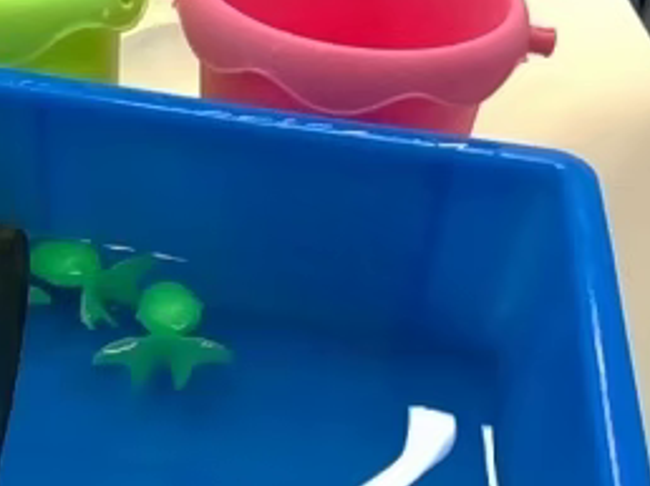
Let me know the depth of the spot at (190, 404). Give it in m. 0.266 m
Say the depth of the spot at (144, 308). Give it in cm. 28.0 cm
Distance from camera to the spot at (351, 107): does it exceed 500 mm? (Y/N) N
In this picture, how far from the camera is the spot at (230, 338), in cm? 28.6 cm
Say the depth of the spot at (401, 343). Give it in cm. 29.3 cm
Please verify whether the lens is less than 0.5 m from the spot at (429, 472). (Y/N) Y
